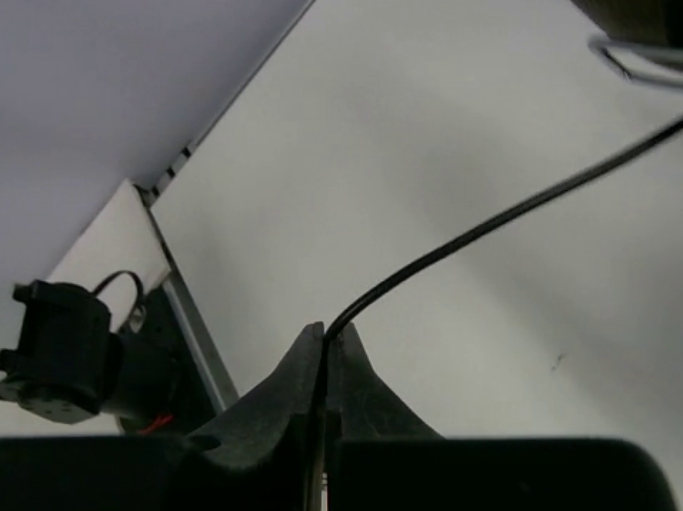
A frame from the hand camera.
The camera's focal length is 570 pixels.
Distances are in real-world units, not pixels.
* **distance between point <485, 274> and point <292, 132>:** 25 cm
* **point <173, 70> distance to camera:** 62 cm
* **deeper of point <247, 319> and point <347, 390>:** point <247, 319>
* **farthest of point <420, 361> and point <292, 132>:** point <292, 132>
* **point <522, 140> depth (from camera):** 36 cm
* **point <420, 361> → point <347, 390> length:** 26 cm
